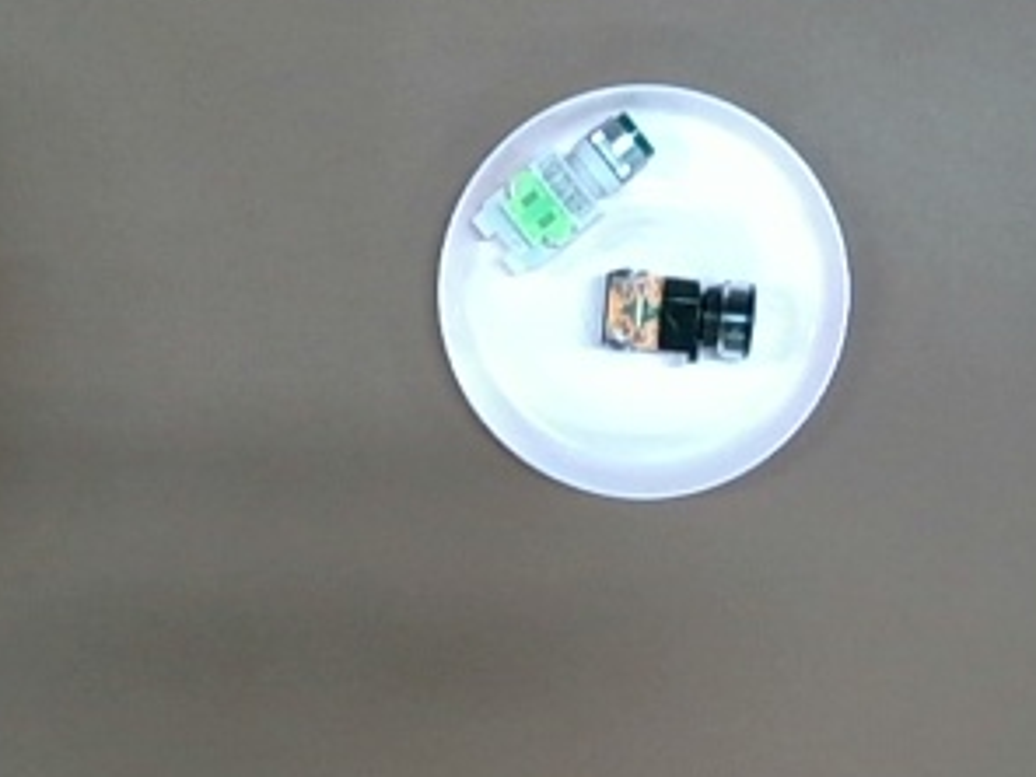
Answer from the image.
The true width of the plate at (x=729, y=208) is 19 centimeters.
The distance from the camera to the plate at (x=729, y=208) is 62 centimeters.
